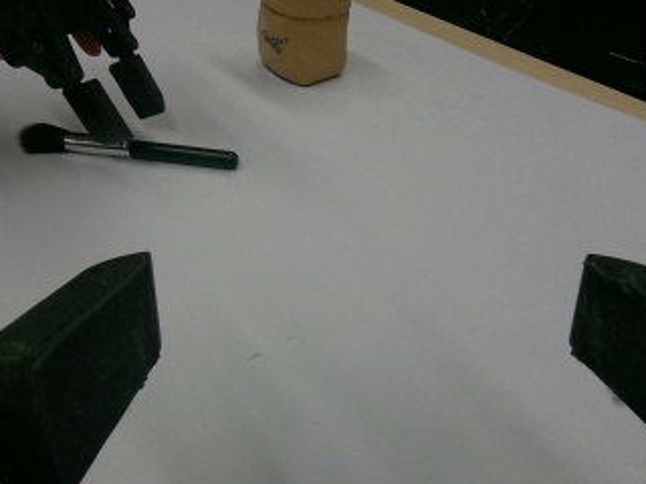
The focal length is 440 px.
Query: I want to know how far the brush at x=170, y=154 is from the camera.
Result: About 30 centimeters.
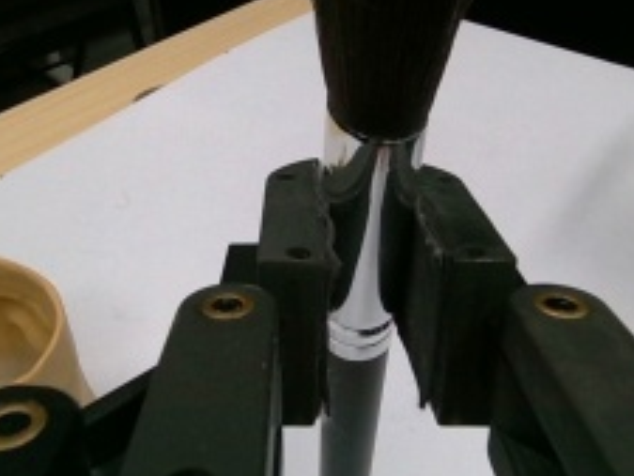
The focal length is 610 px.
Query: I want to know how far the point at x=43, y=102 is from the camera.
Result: About 47 centimeters.
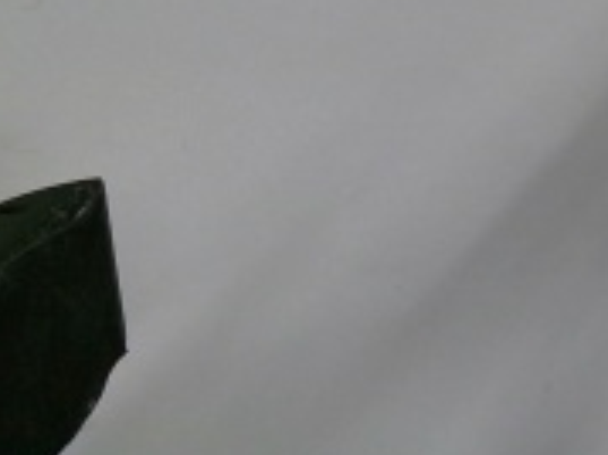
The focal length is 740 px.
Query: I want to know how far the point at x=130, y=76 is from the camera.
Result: About 29 centimeters.
